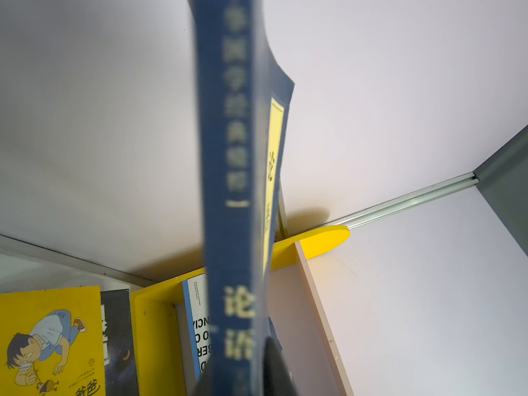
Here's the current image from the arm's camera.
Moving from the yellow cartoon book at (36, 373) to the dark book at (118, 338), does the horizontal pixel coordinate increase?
Yes
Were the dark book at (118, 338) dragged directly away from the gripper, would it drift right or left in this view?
Left
